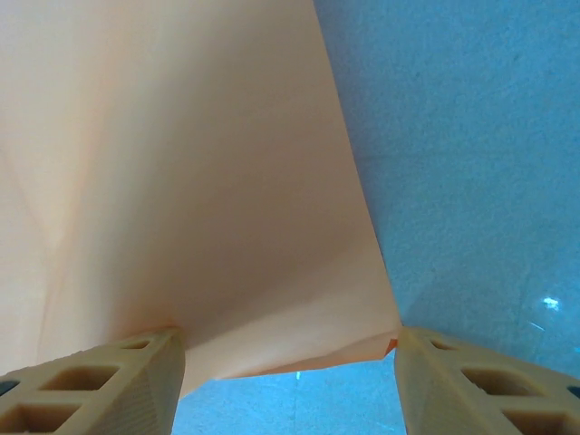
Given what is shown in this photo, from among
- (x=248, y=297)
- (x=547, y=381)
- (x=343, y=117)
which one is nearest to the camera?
(x=547, y=381)

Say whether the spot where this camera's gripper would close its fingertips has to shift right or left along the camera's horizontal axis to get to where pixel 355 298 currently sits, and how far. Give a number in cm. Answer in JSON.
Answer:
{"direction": "right", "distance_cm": 1.8}

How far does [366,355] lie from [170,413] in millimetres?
53

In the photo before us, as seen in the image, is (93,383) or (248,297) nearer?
(93,383)

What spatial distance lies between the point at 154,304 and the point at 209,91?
72mm

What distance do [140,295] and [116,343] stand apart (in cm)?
4.1

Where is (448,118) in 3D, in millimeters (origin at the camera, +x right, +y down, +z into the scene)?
(36, -22, 79)

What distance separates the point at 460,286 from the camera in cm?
8.7

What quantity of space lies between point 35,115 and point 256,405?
0.119m

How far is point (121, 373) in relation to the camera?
0.068 metres

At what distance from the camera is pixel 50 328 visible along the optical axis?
0.139 meters

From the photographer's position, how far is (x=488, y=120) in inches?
3.01

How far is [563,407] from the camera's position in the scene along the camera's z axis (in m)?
0.058

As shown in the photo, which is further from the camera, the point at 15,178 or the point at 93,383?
the point at 15,178

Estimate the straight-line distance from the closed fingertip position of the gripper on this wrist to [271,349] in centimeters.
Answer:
1.8

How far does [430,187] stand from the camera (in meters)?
0.084

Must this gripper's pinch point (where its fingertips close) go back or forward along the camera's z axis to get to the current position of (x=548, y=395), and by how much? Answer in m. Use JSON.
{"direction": "back", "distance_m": 0.033}

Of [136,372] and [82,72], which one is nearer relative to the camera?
[136,372]

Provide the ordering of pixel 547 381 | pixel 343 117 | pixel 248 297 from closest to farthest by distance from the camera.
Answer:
pixel 547 381 < pixel 343 117 < pixel 248 297

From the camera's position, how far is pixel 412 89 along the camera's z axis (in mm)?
80

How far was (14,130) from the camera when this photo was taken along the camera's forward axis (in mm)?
118

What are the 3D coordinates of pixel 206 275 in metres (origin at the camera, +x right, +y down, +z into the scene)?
(-0.025, 0.018, 0.110)

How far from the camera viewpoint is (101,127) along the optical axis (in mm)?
108

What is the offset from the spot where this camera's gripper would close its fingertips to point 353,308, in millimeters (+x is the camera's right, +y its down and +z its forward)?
(17, -8, 3)

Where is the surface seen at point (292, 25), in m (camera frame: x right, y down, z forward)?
(0.001, -0.045, 0.084)

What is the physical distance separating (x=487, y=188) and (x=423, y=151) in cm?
1.6

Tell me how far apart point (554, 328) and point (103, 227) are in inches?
5.13
